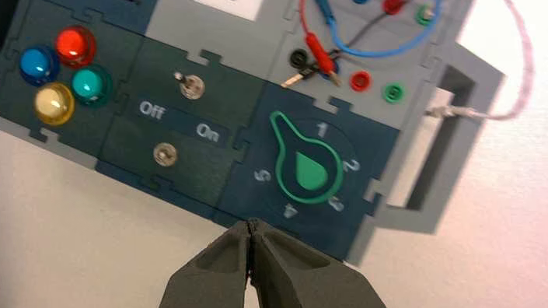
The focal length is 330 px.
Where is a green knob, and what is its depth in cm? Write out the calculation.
Position in the image: (308, 168)
Edges: (277, 159), (337, 153)
Apparent size = sqrt((337 - 277)**2 + (159 - 153)**2) = 60 px
True size ~ 3.9 cm
Depth = focal length * true size / apparent size = 330 * 3.9 / 60 = 21.4 cm
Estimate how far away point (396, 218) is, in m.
0.228
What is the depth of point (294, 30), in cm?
23.7
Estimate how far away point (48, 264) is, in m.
0.360
